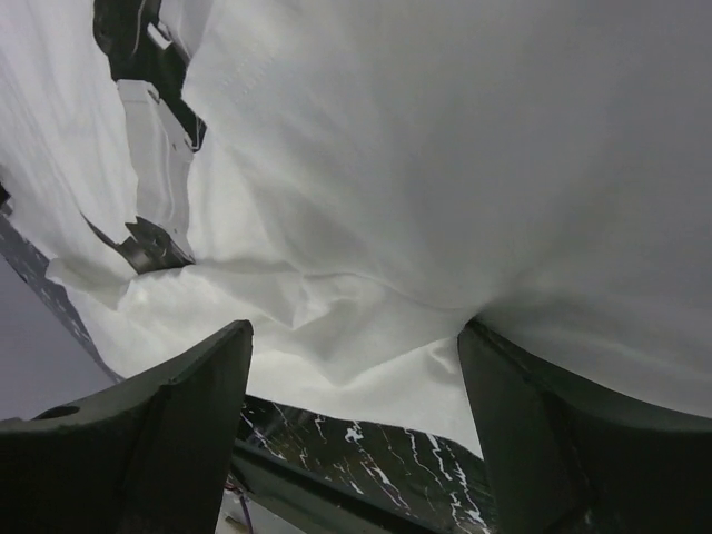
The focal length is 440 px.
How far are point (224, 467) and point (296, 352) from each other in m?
0.09

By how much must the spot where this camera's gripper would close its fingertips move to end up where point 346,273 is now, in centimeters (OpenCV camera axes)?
(-0.4, -1.9, 1.8)

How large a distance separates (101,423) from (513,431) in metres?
0.08

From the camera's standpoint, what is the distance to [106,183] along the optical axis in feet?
0.83

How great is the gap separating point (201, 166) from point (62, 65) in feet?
0.31

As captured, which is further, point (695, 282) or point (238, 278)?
point (238, 278)

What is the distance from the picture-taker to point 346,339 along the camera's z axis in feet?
0.58

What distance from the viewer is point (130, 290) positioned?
30.4cm

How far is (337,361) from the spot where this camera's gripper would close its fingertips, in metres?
0.04

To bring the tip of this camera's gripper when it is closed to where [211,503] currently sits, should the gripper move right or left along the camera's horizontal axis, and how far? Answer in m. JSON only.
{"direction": "left", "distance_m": 0.035}

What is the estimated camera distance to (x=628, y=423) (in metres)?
0.06

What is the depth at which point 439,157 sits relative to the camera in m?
0.12

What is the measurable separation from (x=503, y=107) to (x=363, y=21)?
0.133 feet

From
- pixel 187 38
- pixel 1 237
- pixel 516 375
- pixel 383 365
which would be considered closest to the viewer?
pixel 516 375

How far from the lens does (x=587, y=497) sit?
67 millimetres

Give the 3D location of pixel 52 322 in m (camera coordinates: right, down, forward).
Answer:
(-0.528, 0.086, 0.739)

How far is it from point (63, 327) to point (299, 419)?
2.123 ft

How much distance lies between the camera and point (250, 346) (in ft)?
0.48

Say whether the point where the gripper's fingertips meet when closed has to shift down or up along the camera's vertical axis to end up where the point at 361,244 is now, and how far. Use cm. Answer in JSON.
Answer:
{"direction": "up", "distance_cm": 2.9}

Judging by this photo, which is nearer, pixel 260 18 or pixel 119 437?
pixel 119 437

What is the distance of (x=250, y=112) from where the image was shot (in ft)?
0.47

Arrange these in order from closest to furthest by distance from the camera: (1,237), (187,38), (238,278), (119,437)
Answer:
(119,437), (187,38), (238,278), (1,237)

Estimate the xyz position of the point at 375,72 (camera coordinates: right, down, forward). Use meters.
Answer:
(0.004, -0.052, 0.113)

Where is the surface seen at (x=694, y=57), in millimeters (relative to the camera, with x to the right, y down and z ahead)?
(59, -38, 76)

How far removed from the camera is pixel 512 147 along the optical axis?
0.10m

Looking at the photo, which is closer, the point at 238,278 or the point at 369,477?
the point at 238,278

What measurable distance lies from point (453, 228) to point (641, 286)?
50 mm
